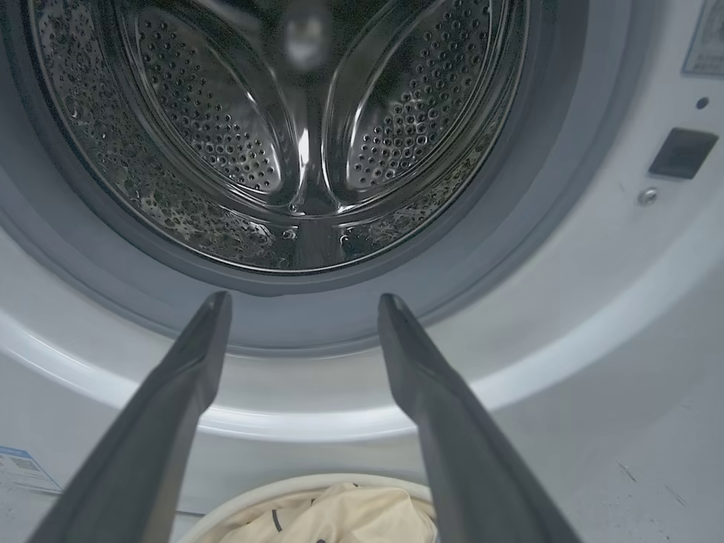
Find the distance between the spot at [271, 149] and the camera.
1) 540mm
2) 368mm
1) 540mm

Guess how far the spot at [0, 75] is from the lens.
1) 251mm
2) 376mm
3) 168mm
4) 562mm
3) 168mm

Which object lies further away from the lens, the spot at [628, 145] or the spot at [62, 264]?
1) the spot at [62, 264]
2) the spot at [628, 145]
1) the spot at [62, 264]

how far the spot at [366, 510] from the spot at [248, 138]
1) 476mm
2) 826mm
1) 476mm

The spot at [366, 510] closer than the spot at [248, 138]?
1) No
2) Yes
2) Yes

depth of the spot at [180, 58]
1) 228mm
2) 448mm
2) 448mm

